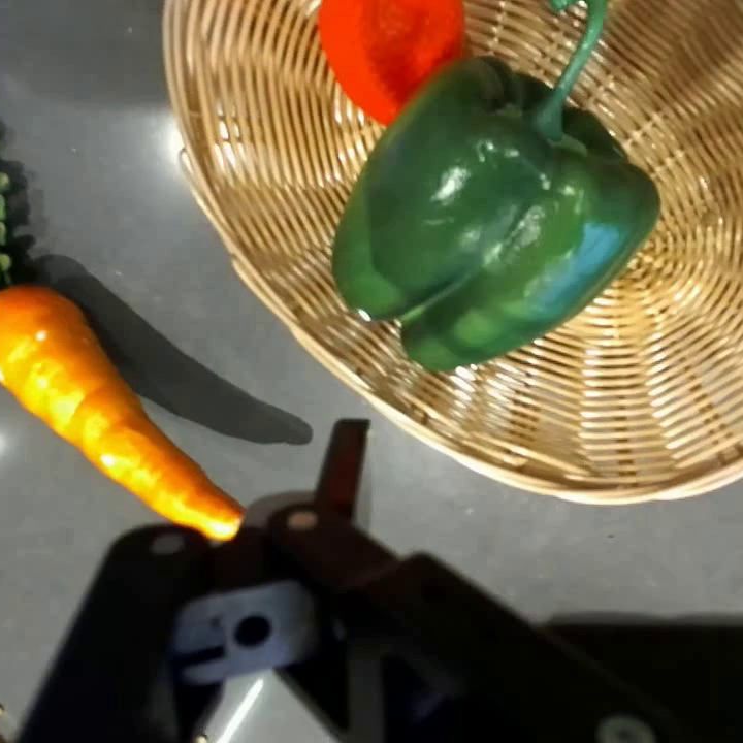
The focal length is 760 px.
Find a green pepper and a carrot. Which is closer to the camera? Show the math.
Green pepper: pixel (499, 218), depth: about 18.9 cm
Carrot: pixel (40, 354), depth: about 28.0 cm
Depths: 18.9 < 28.0
Closer to the camera: green pepper
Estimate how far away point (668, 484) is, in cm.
24.1
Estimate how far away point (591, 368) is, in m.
0.273
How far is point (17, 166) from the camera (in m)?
0.300
